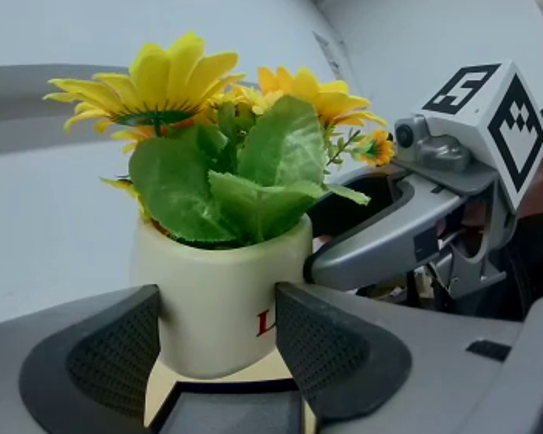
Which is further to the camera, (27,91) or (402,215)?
(27,91)

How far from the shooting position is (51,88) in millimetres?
385

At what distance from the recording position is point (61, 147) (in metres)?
0.453

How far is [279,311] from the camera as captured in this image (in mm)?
106

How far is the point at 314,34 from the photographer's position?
1.864 meters

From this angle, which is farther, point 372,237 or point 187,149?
point 372,237

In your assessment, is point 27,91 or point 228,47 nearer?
point 27,91

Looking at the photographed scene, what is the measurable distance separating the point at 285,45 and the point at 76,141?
4.519ft

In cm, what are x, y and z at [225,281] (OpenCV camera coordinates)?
(-1.8, 2.7, 9.3)

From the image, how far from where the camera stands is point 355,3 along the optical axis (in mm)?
2192

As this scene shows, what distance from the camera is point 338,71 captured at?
207.2 centimetres

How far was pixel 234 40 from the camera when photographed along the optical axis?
873mm

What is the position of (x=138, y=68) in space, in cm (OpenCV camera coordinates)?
(-5.4, -6.1, 7.3)

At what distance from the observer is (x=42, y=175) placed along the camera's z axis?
0.416 m

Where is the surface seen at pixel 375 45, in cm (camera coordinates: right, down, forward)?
(134.5, -195.0, 229.4)

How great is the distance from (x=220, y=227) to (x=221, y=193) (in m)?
0.016

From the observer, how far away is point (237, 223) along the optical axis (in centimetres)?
9.8

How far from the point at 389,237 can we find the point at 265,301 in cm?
7.0

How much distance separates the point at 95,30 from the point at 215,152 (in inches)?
28.39

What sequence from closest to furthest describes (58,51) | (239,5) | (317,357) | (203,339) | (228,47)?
(317,357), (203,339), (58,51), (228,47), (239,5)

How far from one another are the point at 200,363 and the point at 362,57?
3.245 metres

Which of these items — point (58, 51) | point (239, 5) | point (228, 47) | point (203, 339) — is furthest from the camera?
point (239, 5)

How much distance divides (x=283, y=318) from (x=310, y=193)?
0.055 metres
